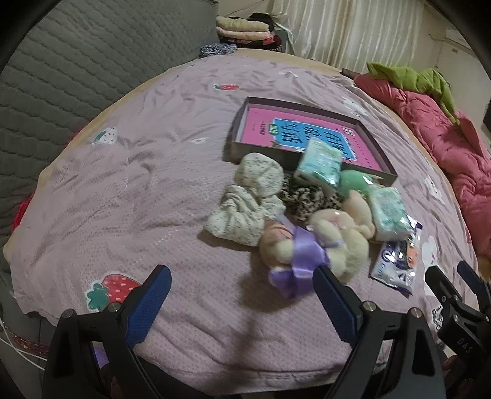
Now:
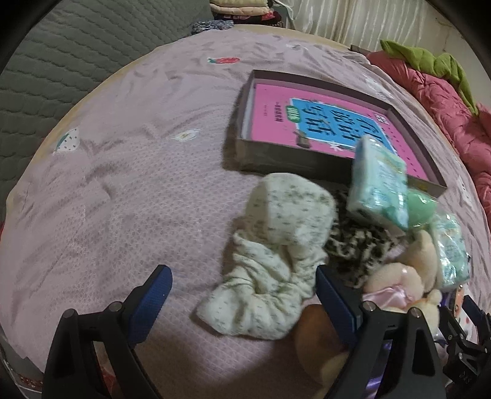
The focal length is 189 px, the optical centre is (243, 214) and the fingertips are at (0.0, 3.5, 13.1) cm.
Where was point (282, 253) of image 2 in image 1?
[253, 194]
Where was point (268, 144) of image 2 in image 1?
[251, 145]
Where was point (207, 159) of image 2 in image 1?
[213, 154]
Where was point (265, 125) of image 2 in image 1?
[251, 136]
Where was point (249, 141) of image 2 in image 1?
[239, 143]
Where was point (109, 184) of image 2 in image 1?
[148, 163]
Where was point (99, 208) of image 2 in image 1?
[139, 177]
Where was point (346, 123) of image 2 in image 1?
[313, 135]
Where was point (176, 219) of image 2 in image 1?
[194, 181]
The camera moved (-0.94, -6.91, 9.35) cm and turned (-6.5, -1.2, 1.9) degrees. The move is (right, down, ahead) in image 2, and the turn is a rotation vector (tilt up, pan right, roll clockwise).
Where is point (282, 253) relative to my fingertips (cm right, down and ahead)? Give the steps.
Same point in image 1: (253, 194)
Lens distortion: small
Without the rotation = (253, 194) rotated by (6.5, 1.2, -1.9) degrees = (256, 172)
Disparity in y = 172 - 253 = -81 px
Pixels from centre = 172 - 214 = -42 px
Depth = (focal length · move down - pixels from centre · move ahead) / disparity = (189 · (-6.91) - (-42) · 9.35) / (-81) = (-1305.99 - (-392.7)) / (-81) = -913.29 / (-81) = 11.3 cm
Right of the camera = (x - centre x) · depth / focal length = (282 - 243) · 11.3 / 189 = 2.3 cm
Down from the camera = (y - centre y) · depth / focal length = (253 - 214) · 11.3 / 189 = 2.3 cm
From the fingertips = (right, down, depth) - fingertips = (2.3, 2.3, 11.3) - (0.0, 3.5, 13.1) = (2.3, -1.2, -1.8) cm
Would closing now pinch that exact spot? maybe
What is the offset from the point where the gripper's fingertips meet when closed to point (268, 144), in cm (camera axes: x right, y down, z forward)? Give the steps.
Same point in image 1: (251, 145)
Lens distortion: too large to triangulate
Estimated depth ≈ 15.3 cm
Right of the camera ≈ 2.1 cm
Down from the camera ≈ -6.0 cm
From the fingertips = (right, down, depth) - fingertips = (2.1, -6.0, 15.3) - (0.0, 3.5, 13.1) = (2.1, -9.5, 2.2) cm
Would closing now pinch that exact spot? no
